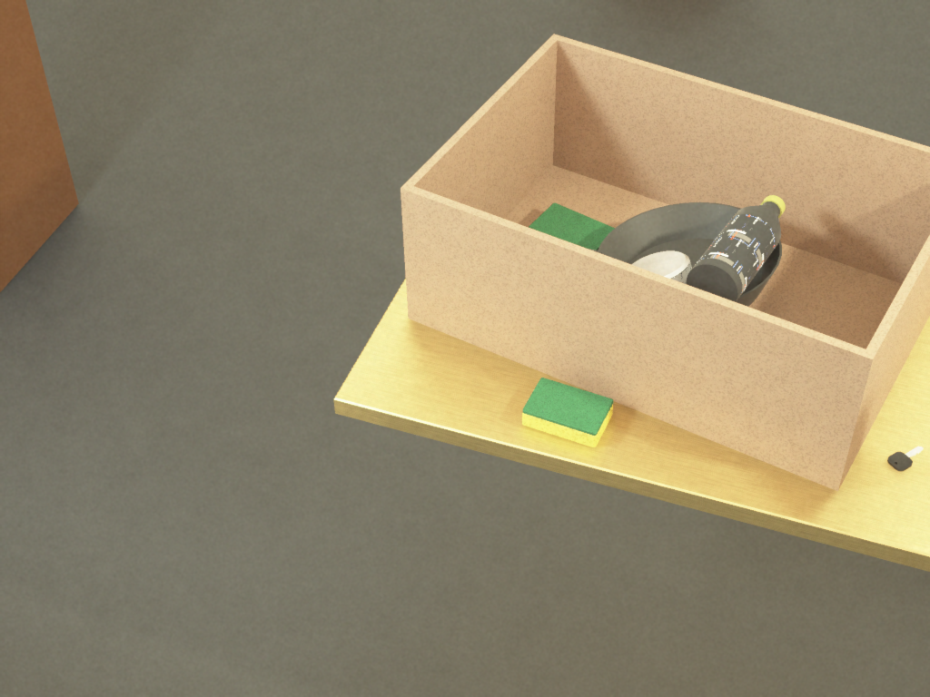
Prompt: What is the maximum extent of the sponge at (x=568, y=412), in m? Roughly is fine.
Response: 0.1 m

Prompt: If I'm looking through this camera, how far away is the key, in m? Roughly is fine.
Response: 1.7 m

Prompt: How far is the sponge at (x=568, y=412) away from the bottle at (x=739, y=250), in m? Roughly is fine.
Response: 0.3 m

